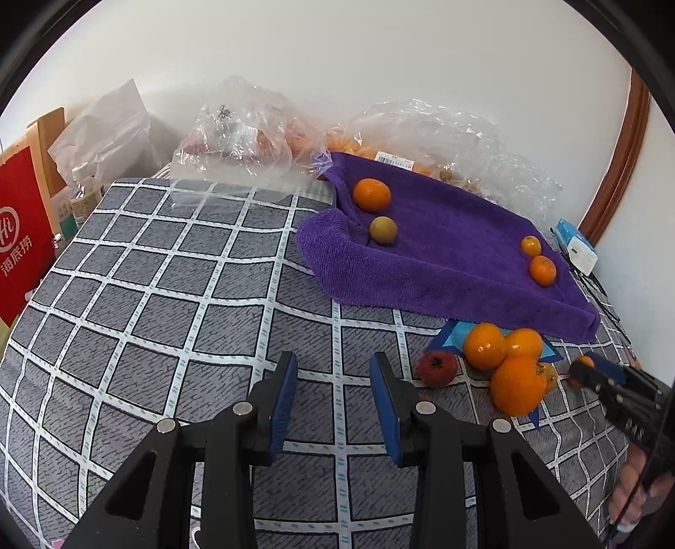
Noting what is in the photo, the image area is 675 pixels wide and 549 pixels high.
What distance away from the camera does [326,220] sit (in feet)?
0.544

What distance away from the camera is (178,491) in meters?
0.044

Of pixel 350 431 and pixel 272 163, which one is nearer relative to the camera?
pixel 350 431

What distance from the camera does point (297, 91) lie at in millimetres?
350

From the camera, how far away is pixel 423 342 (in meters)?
0.164

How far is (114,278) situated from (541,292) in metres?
0.422

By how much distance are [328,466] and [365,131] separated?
0.413 metres

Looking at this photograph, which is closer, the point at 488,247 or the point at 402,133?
the point at 488,247

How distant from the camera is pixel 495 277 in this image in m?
0.233

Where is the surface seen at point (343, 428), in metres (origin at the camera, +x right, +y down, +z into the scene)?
(0.005, 0.065, 0.114)

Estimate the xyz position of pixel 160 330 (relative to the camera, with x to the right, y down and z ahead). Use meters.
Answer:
(-0.100, 0.022, 0.125)

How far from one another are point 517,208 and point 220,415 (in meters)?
0.553

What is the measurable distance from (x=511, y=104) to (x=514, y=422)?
1.810ft

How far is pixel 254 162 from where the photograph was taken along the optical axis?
24.7cm

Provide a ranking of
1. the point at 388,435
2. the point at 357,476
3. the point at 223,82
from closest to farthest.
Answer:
the point at 388,435
the point at 357,476
the point at 223,82

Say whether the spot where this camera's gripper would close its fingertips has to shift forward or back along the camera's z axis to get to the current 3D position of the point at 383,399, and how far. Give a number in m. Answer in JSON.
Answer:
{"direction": "back", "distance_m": 0.042}

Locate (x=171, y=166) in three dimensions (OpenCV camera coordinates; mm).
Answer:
(-168, -131, 207)

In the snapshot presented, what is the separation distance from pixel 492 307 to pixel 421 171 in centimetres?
25.1

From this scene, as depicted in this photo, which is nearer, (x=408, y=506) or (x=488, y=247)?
(x=408, y=506)

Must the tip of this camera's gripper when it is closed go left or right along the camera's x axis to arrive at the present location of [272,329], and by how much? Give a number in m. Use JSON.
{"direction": "left", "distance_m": 0.034}

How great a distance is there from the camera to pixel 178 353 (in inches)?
4.70

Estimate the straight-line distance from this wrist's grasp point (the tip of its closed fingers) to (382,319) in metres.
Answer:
0.053

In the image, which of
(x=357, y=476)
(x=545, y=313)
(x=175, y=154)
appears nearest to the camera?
(x=357, y=476)

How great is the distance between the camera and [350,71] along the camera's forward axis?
0.323m

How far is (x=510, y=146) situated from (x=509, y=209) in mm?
176

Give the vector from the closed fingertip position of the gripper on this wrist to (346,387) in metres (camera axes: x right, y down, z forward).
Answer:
(0.007, 0.015, 0.000)

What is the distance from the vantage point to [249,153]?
24.8 cm
